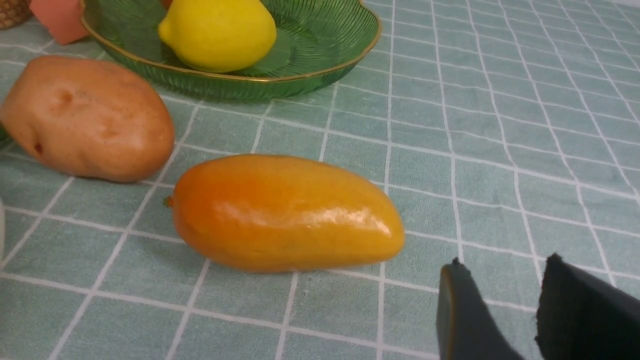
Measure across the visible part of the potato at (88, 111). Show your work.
Physical size ≈ 6.6 cm
Edge pixels: (79, 176), (96, 60)
Size in pixels = sqrt((96 - 79)^2 + (176 - 60)^2) = 117 px
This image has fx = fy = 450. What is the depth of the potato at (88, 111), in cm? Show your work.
Depth = focal length * physical size / size in pixels = 450 * 6.6 / 117 = 25.4 cm
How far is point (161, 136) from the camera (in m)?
0.257
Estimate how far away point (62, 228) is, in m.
0.246
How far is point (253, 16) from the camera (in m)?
0.353
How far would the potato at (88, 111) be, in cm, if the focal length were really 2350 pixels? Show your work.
Depth = focal length * physical size / size in pixels = 2350 * 6.6 / 117 = 132.6 cm
